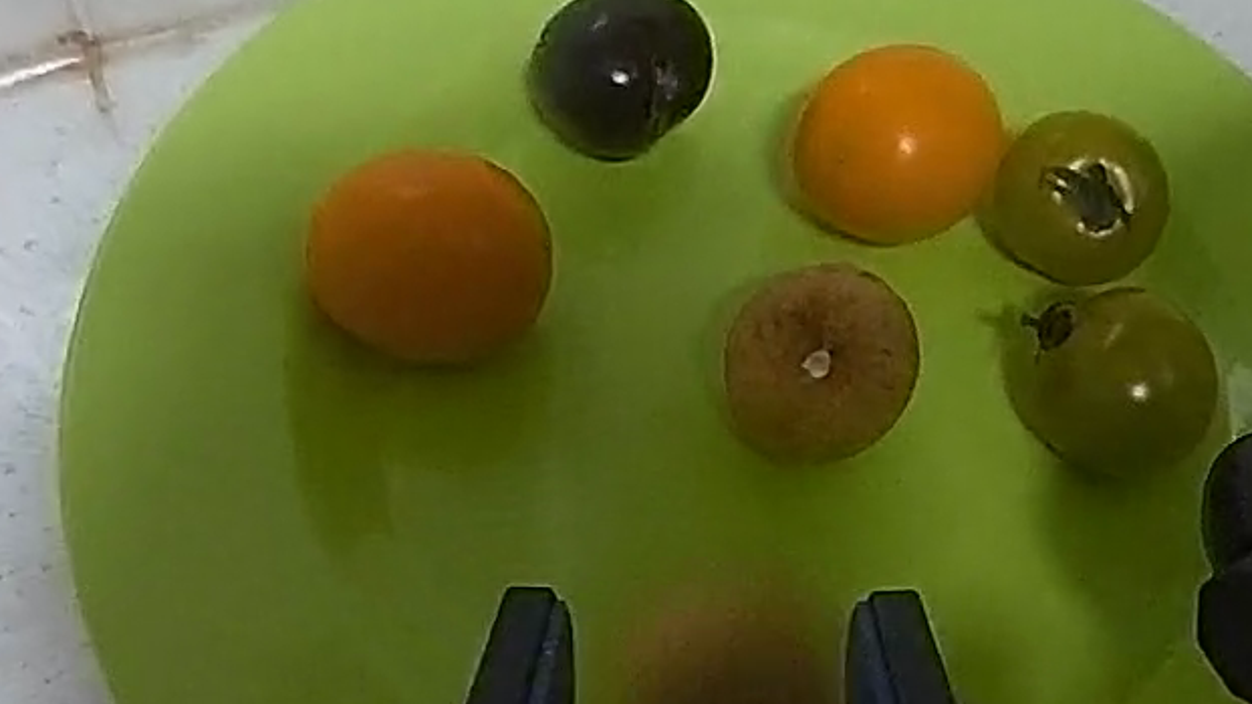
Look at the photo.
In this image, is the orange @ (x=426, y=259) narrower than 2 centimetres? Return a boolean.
False
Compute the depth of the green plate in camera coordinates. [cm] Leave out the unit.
15.5
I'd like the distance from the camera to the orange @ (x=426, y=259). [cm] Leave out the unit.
16.5
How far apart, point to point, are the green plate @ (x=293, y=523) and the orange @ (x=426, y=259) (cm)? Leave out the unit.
4.0
